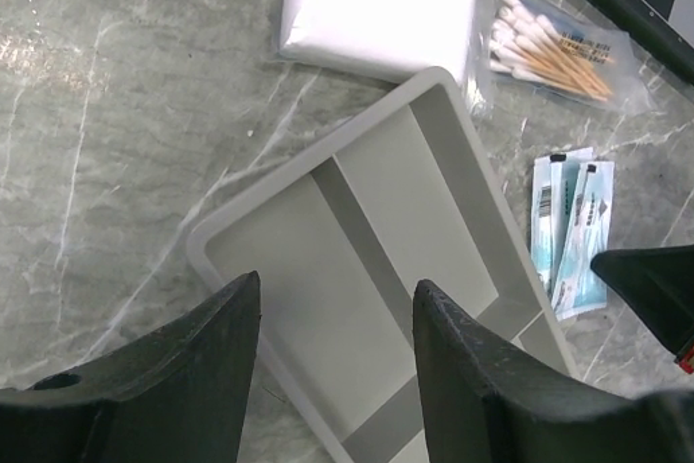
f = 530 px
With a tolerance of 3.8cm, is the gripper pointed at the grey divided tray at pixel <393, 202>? No.
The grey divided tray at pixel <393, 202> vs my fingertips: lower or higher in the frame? Higher.
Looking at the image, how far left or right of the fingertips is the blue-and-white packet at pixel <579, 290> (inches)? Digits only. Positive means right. 5.9
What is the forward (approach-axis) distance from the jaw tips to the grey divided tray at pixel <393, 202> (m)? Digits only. 0.104
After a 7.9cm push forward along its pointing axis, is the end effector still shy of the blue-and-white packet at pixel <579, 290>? Yes.
